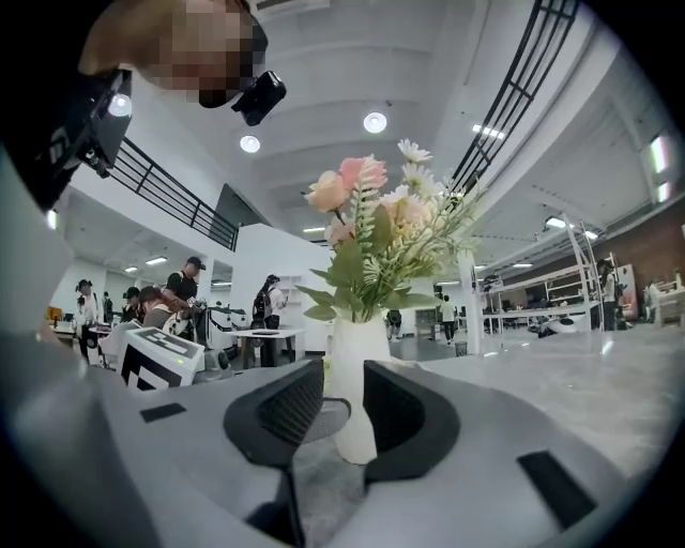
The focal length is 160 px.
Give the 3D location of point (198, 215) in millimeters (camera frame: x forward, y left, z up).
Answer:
(3073, 3581, 1582)

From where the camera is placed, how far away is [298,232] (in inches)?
323.35

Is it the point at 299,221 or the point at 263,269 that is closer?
the point at 263,269

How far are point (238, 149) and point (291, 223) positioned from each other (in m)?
4.378

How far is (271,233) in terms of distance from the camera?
4067 mm

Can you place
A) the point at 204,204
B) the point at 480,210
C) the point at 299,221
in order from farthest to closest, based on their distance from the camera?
1. the point at 299,221
2. the point at 204,204
3. the point at 480,210

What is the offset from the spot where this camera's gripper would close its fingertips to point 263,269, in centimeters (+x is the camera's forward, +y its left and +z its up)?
(378.8, 201.0, 30.8)

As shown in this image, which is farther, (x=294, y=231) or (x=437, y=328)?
(x=294, y=231)

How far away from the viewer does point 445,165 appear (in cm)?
399.5

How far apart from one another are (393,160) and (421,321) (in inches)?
233.66

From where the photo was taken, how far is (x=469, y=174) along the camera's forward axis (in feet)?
8.203

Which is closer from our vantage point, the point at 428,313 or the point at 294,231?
the point at 428,313

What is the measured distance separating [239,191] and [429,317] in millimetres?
8208

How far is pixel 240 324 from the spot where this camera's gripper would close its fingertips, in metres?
4.137

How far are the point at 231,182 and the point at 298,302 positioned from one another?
4.372 metres

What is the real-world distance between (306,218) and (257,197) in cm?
273.7

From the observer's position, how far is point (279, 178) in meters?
5.221

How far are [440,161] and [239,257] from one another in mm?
6714

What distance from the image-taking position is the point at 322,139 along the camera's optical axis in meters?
4.007

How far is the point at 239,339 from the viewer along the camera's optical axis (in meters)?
3.146

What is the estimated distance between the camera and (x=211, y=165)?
3218mm

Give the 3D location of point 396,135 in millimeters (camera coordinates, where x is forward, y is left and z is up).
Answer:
(3763, -1624, 4322)

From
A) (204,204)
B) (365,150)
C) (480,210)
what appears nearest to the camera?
(480,210)

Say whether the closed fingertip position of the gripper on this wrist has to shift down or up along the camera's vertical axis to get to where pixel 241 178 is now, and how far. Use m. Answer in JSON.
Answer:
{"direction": "up", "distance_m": 3.403}

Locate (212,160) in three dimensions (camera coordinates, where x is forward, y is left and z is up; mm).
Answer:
(3189, 3670, 3369)

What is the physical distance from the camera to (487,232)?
104.94 inches

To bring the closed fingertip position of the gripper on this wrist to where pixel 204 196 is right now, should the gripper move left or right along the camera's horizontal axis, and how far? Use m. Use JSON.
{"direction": "left", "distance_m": 3.643}
